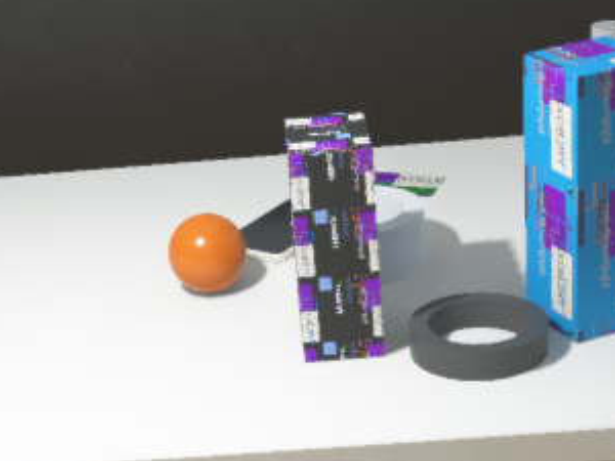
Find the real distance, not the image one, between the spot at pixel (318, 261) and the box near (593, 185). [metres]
0.21

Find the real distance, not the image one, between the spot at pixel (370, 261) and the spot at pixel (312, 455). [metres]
0.17

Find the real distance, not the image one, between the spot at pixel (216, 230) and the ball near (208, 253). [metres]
0.02

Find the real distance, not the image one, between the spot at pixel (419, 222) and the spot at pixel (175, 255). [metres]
0.21

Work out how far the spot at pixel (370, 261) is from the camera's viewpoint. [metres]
1.29

